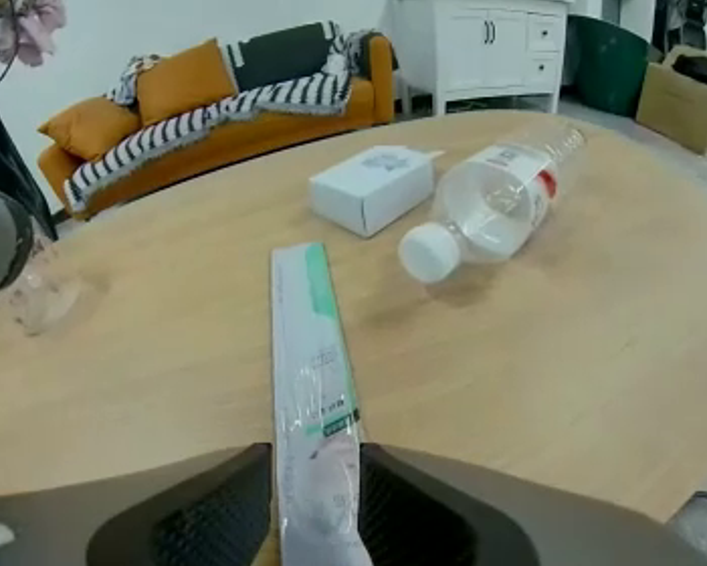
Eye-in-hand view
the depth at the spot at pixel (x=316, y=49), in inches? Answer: 59.9 in
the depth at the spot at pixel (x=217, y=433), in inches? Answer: 5.5 in
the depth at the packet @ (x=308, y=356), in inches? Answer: 6.5 in
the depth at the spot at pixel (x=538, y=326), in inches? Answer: 6.6 in
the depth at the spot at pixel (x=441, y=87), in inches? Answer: 60.2 in
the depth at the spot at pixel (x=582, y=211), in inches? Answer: 9.6 in
